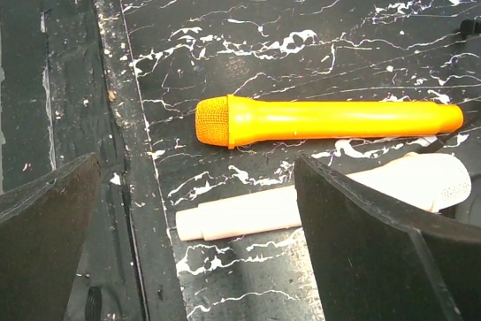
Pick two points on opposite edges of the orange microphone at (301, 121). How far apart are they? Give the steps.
Actual span ≈ 23.4 cm
Edge pixels: (195, 121), (462, 121)
Span in the image = 462 - 195 = 267 px
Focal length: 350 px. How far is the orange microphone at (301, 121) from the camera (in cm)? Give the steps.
Depth = focal length × actual span / span in the image = 350 × 23.4 / 267 = 30.7 cm
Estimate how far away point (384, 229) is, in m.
0.077
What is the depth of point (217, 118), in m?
0.303
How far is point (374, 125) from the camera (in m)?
0.302
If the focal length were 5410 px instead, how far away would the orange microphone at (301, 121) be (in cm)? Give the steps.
Depth = focal length × actual span / span in the image = 5410 × 23.4 / 267 = 474.1 cm
